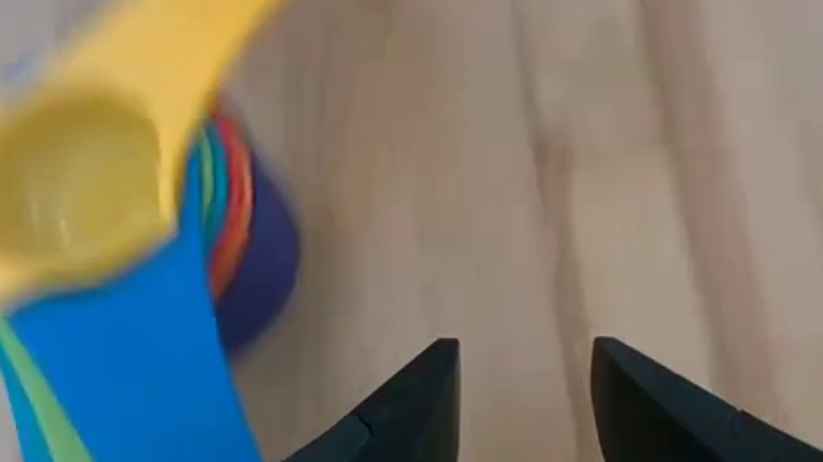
**Question:** Pulling the yellow cup at 62,197 to centre it in the picture: is the trailing edge its right or left side?
**Answer:** left

**Question:** Turning the camera which way, right or left, would fail to move the blue handle at 137,383 toward the centre of the frame?
**Answer:** right

**Question:** Which side of the yellow cup at 62,197 do I nudge, left or right, so it ends up closer to the middle of the image?
**Answer:** left

